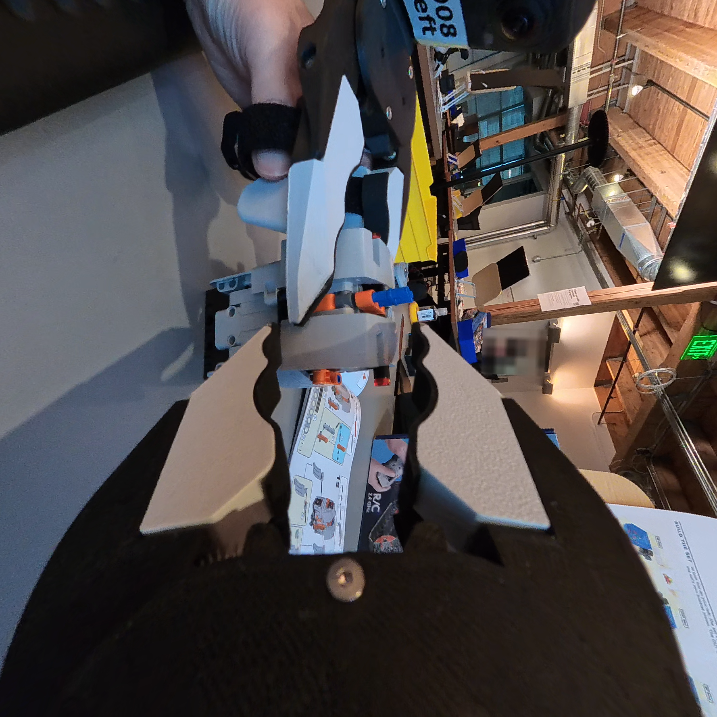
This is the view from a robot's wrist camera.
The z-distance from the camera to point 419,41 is 173 mm.
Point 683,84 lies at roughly 3833 mm from the camera.
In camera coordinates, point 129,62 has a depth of 151 mm.
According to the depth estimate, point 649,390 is 4170 mm from the camera.
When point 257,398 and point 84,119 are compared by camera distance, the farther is point 84,119.
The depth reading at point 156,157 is 176 mm.
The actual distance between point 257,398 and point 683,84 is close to 6224 mm.
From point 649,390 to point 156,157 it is 5484 mm.
